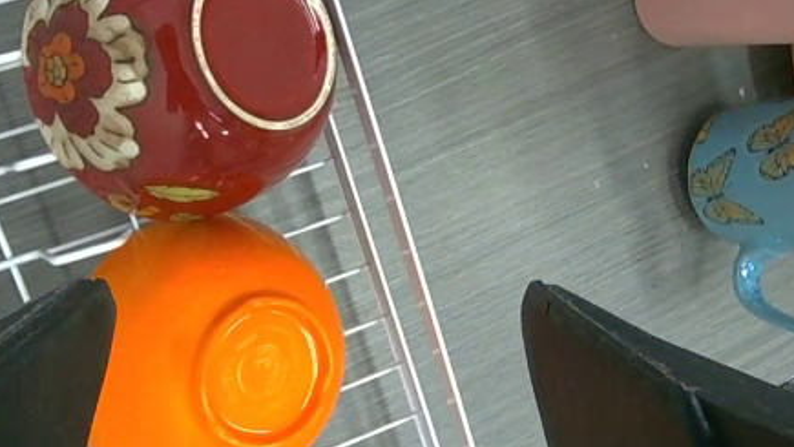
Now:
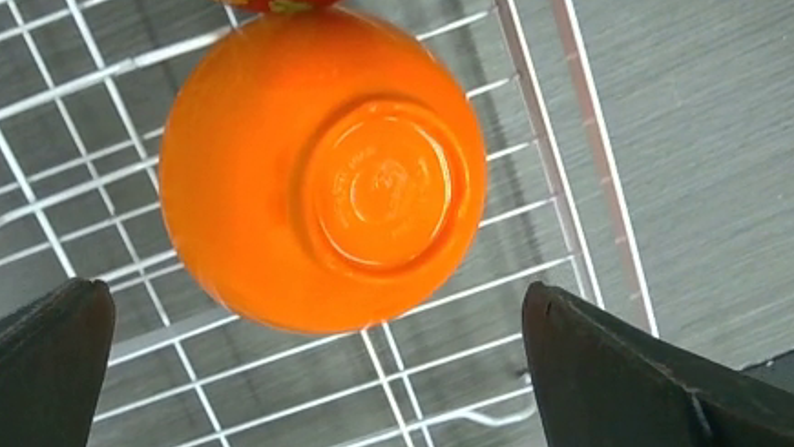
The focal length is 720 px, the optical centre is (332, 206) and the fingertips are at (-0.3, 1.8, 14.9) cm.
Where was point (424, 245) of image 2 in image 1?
[295, 415]
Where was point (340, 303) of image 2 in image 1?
out of view
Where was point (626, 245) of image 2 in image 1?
[455, 406]
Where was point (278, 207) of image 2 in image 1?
[174, 382]
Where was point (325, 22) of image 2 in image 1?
[214, 228]
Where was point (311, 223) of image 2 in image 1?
[203, 397]
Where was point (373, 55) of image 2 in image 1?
[255, 259]
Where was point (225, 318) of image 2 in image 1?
out of view
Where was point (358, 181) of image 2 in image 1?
[243, 362]
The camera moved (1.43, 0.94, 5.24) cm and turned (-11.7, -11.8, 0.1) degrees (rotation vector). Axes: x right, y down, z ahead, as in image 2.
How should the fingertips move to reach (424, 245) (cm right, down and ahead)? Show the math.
Match in image 1: (295, 415)
Lens distortion: small
Without the rotation = (295, 415) rotated by (11.7, 11.8, -0.1) degrees = (444, 263)
Shift in x = 444 − 424 = 20 px
Pixels from centre = 444 − 332 = 112 px
Depth = (focal length × move right − pixels from centre × move ahead) / shift = (720 × 1.43 − 112 × 5.24) / 20 = (1029.6 − 586.88) / 20 = 442.72 / 20 = 22.1 cm
Right of the camera = (x − centre x) × depth / focal length = (424 − 332) × 22.1 / 720 = 2.8 cm
Down from the camera = (y − centre y) × depth / focal length = (245 − 206) × 22.1 / 720 = 1.2 cm
From the fingertips = (right, down, depth) − fingertips = (2.8, 1.2, 22.1) − (-0.3, 1.8, 14.9) = (3.1, -0.6, 7.2) cm
Between the fingers? no
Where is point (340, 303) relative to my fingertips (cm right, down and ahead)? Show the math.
Match in image 1: out of view, so can't triangulate
Estimated depth ≈ 22.2 cm
Right of the camera = (x − centre x) × depth / focal length = (340 − 332) × 22.2 / 720 = 0.2 cm
Down from the camera = (y − centre y) × depth / focal length = (303 − 206) × 22.2 / 720 = 3.0 cm
From the fingertips = (right, down, depth) − fingertips = (0.2, 3.0, 22.2) − (-0.3, 1.8, 14.9) = (0.5, 1.2, 7.3) cm
Between the fingers? no
